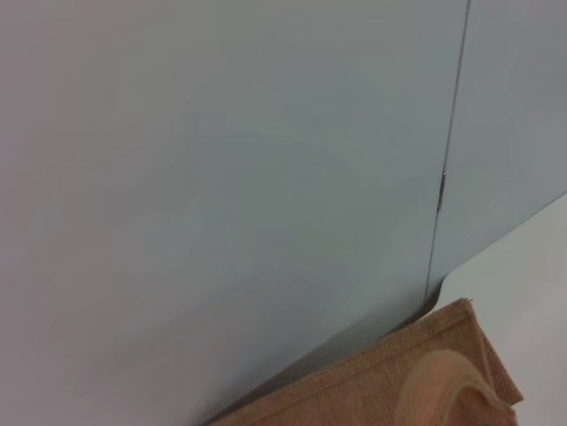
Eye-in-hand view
1. Which is nearer in depth, the surface at [461, 209] or the surface at [67, 312]?
Should be the surface at [67, 312].
2. How far does the surface at [359, 155] lie from the point of view of this shot?
About 400 mm.
3. Is the surface at [165, 160] nearer than 400 mm to the camera or not? (Y/N)
Y
4. How much distance separates the camera from the surface at [270, 386]?
Around 501 mm.
